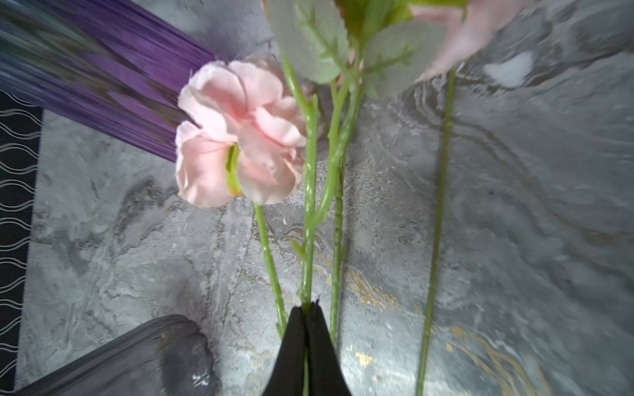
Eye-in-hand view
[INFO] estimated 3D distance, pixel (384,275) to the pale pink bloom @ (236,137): 121 mm.
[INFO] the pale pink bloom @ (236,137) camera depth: 99 mm.
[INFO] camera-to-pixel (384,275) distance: 147 mm.
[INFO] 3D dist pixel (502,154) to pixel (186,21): 375 mm.
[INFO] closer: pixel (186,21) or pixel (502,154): Pixel (502,154).
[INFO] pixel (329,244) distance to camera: 168 mm.
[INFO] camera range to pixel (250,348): 191 mm.
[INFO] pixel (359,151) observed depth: 166 mm.
